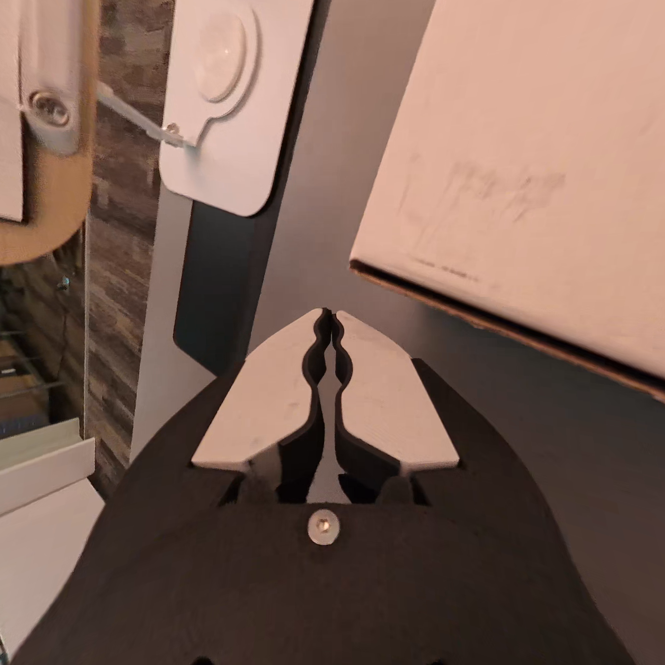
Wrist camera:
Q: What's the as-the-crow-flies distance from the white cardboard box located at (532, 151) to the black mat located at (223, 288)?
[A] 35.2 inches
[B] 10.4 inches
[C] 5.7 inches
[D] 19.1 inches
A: B
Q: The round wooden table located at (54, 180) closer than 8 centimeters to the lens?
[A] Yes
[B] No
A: B
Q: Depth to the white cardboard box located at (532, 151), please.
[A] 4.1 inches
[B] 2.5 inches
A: B
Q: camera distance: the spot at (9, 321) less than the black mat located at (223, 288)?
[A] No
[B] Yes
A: A
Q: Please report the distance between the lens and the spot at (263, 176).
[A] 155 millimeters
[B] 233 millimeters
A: B
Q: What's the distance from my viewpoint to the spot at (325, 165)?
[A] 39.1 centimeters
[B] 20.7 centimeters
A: B
